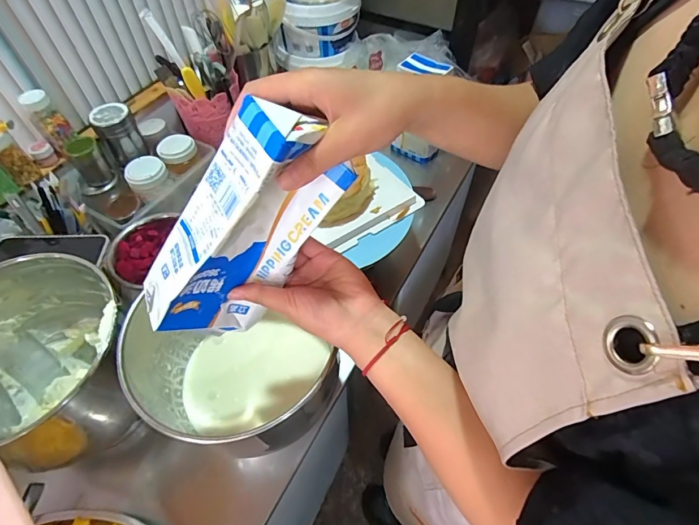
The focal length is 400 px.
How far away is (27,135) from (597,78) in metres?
0.822

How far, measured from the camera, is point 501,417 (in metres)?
0.225

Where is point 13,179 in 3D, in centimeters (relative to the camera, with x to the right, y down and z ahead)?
(-54.3, -13.4, 65.3)

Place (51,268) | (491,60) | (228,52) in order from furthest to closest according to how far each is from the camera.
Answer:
(491,60) > (228,52) > (51,268)

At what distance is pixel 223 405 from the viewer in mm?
526

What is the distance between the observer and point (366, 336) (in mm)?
351

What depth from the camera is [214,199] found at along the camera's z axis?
308 millimetres

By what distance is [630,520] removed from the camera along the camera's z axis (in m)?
0.151

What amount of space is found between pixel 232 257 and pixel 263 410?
10.53 inches

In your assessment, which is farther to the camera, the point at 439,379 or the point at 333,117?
the point at 439,379

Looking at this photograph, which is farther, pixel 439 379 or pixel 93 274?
pixel 93 274

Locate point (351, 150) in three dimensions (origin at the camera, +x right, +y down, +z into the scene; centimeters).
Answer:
(0.1, -8.1, 29.0)

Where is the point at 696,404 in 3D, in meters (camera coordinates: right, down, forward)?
(0.119, 0.048, 0.138)

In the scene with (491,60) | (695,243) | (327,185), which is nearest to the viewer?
(695,243)

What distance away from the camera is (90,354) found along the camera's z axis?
616mm

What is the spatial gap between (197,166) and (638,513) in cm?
80.7

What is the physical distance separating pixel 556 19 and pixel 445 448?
2084 mm

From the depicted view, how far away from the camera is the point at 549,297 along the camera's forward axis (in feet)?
0.655

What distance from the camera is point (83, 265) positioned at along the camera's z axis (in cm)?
50.9

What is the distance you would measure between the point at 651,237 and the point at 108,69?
2.956ft

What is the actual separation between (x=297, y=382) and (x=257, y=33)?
2.228 ft

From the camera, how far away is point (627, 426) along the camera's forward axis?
15.8 centimetres

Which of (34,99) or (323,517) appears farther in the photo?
(323,517)
